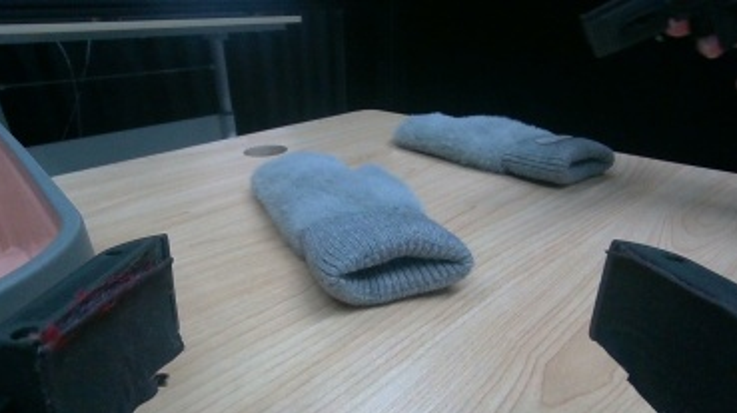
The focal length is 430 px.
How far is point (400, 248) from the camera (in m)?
0.214
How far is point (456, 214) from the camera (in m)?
0.321
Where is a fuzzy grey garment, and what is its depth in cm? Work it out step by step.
Location: (492, 144)
Edges: (404, 121), (604, 171)
Apparent size = √((604 - 404)² + (171 - 121)²) = 206 px
Physical size ≈ 20.2 cm
Depth = focal length · physical size / apparent size = 430 · 20.2 / 206 = 42.2 cm
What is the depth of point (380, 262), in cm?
21.6
